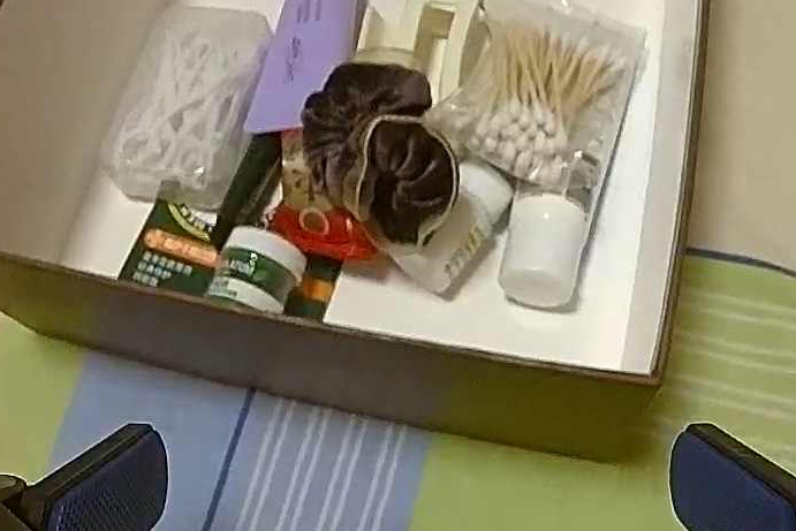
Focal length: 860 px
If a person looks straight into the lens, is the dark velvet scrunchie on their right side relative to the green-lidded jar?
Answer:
no
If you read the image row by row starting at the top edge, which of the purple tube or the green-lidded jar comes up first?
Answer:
the purple tube
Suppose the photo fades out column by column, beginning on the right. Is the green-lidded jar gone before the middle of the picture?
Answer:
no
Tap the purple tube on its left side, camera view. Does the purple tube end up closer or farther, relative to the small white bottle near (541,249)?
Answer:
closer
